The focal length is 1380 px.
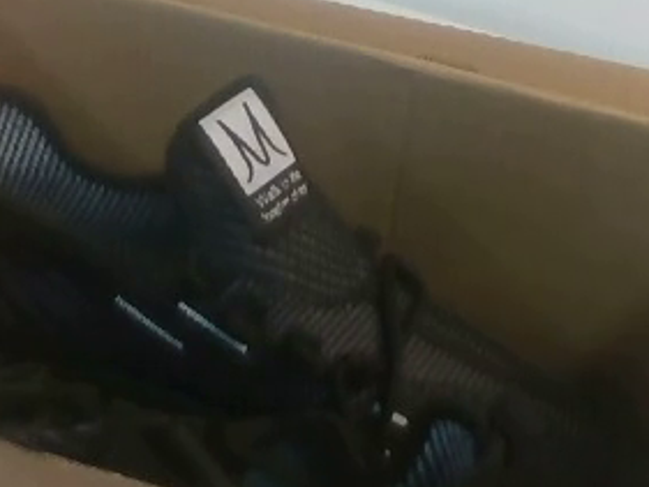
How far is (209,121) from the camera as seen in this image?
43.1 centimetres

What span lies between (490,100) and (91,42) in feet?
0.48

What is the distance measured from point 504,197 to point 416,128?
0.128 feet

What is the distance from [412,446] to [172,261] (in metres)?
0.10

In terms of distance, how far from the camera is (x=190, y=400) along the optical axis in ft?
1.45

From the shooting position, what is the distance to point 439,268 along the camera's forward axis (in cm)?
50.3

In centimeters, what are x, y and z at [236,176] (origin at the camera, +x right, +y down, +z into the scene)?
(-2.7, -2.1, 43.2)

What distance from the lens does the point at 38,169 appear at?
463mm

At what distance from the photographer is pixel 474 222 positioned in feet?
1.60

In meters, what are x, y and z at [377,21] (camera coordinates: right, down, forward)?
(0.026, -0.110, 0.688)

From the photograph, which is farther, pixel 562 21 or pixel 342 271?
pixel 562 21

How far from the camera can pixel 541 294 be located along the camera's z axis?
0.49 m

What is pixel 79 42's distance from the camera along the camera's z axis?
19.83 inches

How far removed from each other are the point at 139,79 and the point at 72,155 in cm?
4.5

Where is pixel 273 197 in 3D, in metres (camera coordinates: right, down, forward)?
(-0.016, -0.015, 0.437)

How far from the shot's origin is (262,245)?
0.43m

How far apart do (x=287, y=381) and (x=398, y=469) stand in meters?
0.04

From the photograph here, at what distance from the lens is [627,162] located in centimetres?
46.0

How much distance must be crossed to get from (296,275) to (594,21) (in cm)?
39.3

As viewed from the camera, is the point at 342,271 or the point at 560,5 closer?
the point at 342,271
